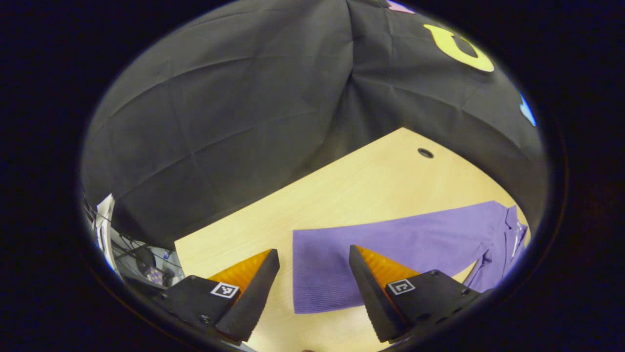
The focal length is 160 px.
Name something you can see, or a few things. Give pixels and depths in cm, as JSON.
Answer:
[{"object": "flat sleeve", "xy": [390, 249], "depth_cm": 17.8}]

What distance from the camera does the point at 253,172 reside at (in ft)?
2.39

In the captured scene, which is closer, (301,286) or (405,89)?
(301,286)

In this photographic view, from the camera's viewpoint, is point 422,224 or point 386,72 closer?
point 422,224

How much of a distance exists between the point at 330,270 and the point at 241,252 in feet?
0.40

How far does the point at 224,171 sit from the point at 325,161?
0.62 m

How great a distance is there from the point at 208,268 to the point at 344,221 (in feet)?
0.72

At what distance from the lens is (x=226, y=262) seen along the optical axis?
15.9cm

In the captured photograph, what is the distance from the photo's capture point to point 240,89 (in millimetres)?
492

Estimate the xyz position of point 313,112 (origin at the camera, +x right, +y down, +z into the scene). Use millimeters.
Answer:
(5, -399, 766)

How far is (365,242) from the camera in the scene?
0.631ft

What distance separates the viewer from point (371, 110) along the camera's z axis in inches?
31.13

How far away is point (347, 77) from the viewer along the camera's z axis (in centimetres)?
76.6

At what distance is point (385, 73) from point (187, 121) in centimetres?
96.8

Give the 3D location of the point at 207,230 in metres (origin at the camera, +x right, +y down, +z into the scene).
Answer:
(-0.166, 0.094, 0.195)

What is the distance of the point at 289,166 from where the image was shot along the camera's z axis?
33.39 inches

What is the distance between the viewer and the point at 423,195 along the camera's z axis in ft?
0.86
